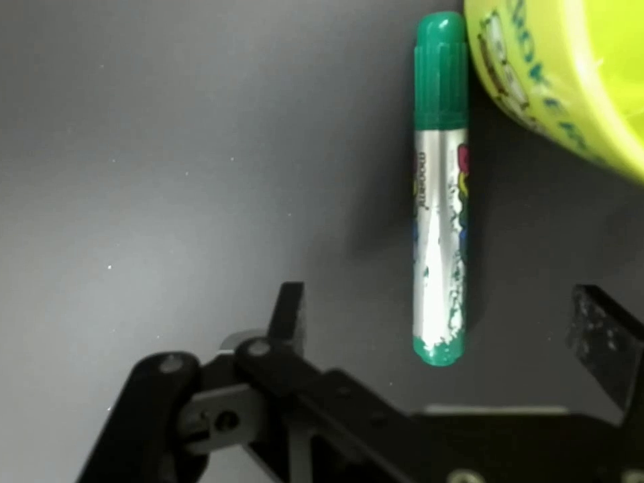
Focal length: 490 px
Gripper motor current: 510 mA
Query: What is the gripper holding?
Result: Nothing
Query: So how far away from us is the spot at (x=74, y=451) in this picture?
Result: Roughly 24.1cm.
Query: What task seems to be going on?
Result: Picking up the green marker
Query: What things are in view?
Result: A green and silver marker, a yellow-green round container and a black gripper over a dark grey surface.
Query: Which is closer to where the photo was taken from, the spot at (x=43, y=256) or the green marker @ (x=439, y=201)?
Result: The green marker @ (x=439, y=201).
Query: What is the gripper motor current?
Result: 510 mA
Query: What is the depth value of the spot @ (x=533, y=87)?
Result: Roughly 9.4cm.
